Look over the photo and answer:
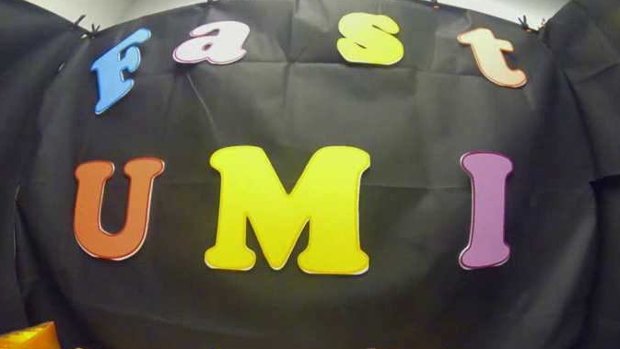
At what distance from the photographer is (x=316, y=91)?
2.428 feet

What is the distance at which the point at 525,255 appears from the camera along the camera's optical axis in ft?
1.944

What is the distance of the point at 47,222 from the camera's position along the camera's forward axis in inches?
24.94

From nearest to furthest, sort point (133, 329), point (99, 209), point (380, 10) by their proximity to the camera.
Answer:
point (133, 329) < point (99, 209) < point (380, 10)

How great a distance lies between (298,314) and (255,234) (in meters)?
0.224

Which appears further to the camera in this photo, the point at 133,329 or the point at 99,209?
the point at 99,209

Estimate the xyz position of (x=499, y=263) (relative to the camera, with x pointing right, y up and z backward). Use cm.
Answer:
(47.5, -22.5, -59.0)

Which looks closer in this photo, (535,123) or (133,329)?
(133,329)

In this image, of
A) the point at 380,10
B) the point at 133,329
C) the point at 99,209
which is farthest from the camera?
the point at 380,10

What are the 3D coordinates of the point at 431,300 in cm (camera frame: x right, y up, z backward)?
(28.6, -31.4, -57.7)

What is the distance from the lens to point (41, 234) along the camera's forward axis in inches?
24.44

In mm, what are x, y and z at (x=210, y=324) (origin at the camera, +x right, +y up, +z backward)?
(-232, -388, -573)

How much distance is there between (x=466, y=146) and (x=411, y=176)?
7.34 inches

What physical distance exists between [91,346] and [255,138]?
0.835 meters

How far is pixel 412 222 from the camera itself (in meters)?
0.618

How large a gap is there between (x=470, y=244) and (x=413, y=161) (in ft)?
0.848

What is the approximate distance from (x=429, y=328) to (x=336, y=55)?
84.2 centimetres

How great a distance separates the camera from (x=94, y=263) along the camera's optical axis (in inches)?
23.86

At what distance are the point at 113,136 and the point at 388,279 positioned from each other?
0.843m

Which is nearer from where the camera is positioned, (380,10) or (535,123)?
(535,123)

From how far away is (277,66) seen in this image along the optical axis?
77.4 centimetres

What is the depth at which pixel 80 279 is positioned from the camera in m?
0.592

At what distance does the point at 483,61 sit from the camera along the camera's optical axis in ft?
2.496
